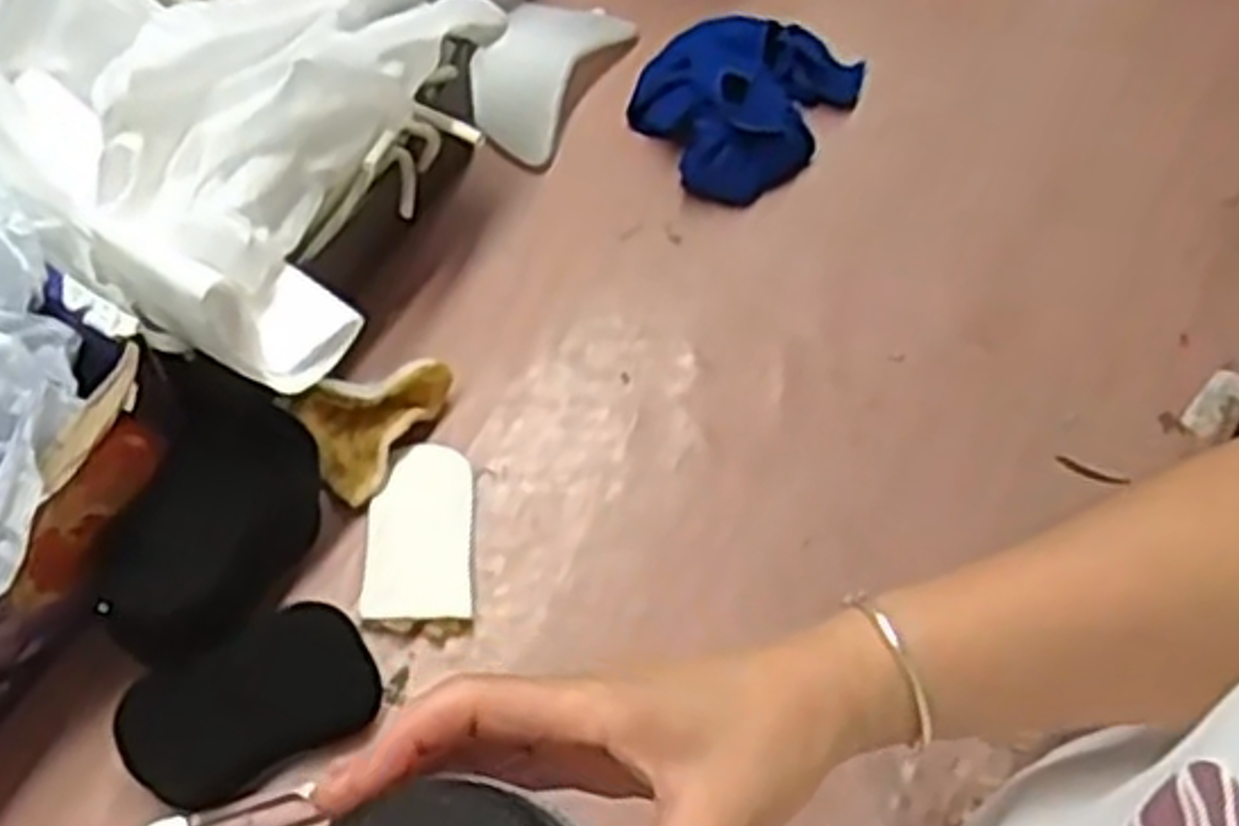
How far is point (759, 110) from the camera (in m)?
0.81
